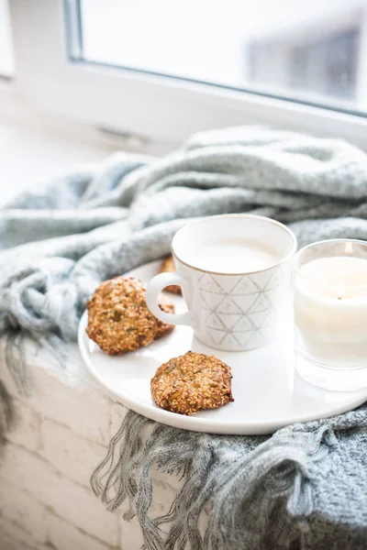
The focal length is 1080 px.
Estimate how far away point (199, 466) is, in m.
0.682
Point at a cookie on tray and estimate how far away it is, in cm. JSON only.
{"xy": [124, 316], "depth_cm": 77.1}
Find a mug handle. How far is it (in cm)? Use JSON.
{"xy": [156, 292], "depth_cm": 75.0}
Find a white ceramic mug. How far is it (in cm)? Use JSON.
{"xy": [229, 279], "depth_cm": 72.3}
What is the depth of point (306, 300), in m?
0.700
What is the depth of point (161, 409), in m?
0.705
